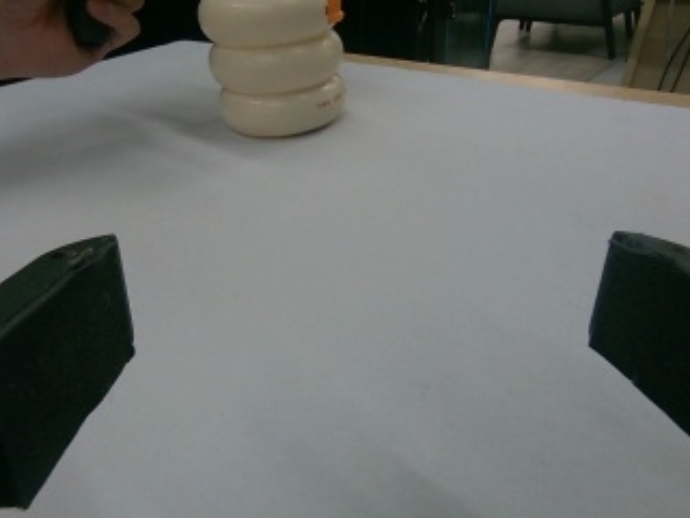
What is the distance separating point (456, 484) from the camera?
0.136m

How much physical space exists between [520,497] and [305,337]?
9.2cm

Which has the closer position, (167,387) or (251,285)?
(167,387)

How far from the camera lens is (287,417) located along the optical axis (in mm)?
158

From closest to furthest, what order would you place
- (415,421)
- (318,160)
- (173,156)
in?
(415,421), (318,160), (173,156)

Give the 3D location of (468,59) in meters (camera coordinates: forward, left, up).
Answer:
(1.940, -0.508, 0.821)

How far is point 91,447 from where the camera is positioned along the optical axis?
0.498 feet

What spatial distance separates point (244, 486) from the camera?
0.139m

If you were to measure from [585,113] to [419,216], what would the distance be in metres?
0.193

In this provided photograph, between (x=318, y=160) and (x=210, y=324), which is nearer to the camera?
(x=210, y=324)

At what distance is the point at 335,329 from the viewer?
190mm

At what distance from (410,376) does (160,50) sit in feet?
2.196

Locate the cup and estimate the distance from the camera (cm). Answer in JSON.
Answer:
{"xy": [274, 74], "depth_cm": 32.6}

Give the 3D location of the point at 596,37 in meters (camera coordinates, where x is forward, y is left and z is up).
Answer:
(3.375, -1.782, 1.572)

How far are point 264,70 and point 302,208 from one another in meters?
0.120

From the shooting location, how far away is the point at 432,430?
150mm

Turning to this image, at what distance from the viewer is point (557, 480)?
0.443ft

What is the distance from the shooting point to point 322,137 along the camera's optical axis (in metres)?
0.355
